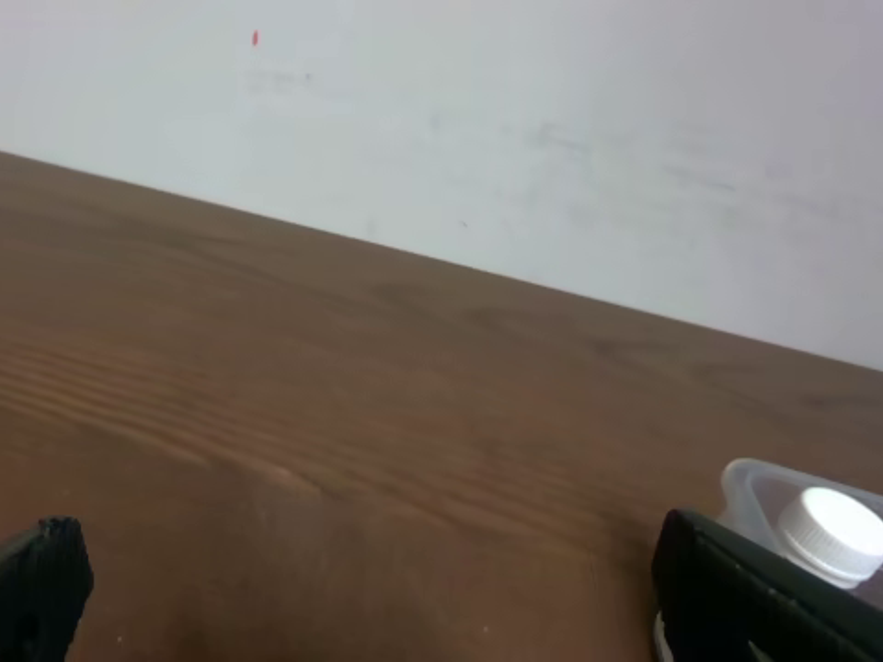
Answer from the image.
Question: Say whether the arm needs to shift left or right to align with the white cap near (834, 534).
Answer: Right

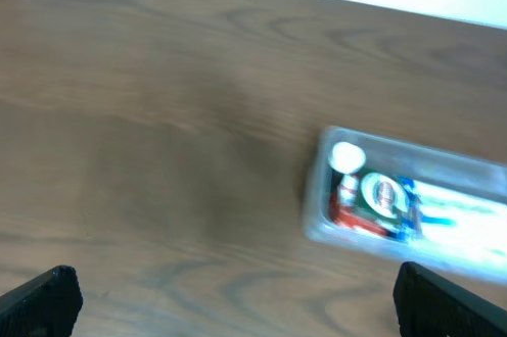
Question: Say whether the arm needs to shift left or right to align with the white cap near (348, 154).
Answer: Right

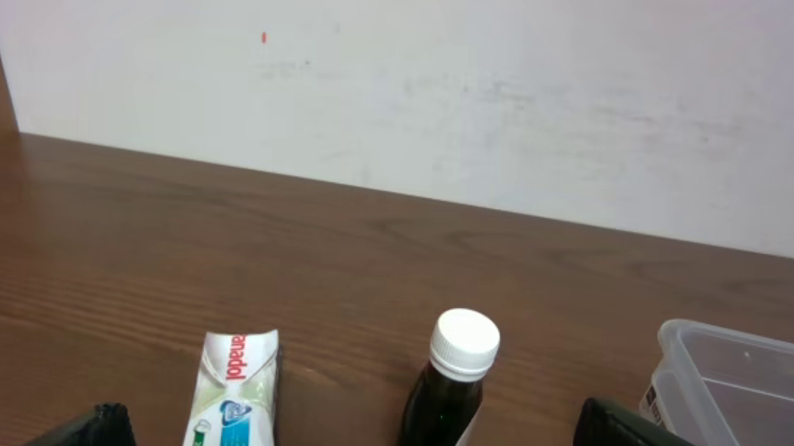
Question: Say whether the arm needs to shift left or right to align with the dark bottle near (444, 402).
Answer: Right

